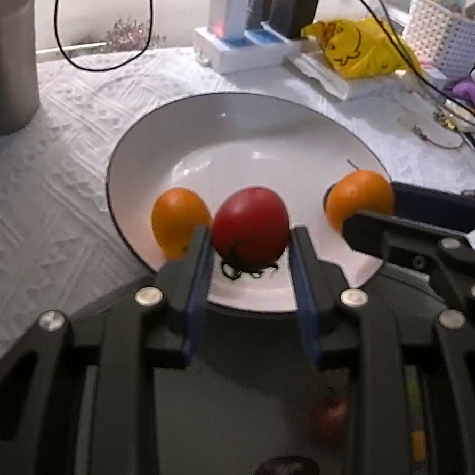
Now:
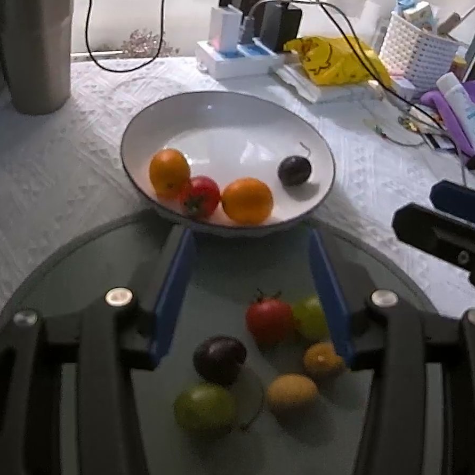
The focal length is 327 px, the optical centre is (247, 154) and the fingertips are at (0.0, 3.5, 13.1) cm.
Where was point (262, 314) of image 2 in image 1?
[336, 421]
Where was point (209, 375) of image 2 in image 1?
out of view
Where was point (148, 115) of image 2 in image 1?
[143, 131]
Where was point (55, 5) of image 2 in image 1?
out of view
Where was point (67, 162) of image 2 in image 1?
[38, 204]
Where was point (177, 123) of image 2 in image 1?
[182, 141]
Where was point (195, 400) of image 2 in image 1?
out of view
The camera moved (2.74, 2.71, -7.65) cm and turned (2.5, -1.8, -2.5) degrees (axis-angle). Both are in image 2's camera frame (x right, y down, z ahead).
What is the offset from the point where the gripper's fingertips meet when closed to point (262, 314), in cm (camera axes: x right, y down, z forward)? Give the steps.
Same point in image 1: (336, 421)
Lens distortion: too large to triangulate
Estimated depth ≈ 16.7 cm
Right of the camera ≈ 0.9 cm
Down from the camera ≈ 8.9 cm
Offset = (right, down, depth) - fingertips = (0.9, 8.9, 16.7) - (0.0, 3.5, 13.1) = (0.9, 5.4, 3.6) cm
If I closed now, would that point be between the fingertips? no
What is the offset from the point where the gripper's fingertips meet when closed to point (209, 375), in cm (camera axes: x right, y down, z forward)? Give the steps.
Same point in image 1: out of view, so can't triangulate
Estimated depth ≈ 13.8 cm
Right of the camera ≈ -1.9 cm
Down from the camera ≈ 11.2 cm
Offset = (right, down, depth) - fingertips = (-1.9, 11.2, 13.8) - (0.0, 3.5, 13.1) = (-1.9, 7.7, 0.7) cm
If I closed now, would that point be between the fingertips? no
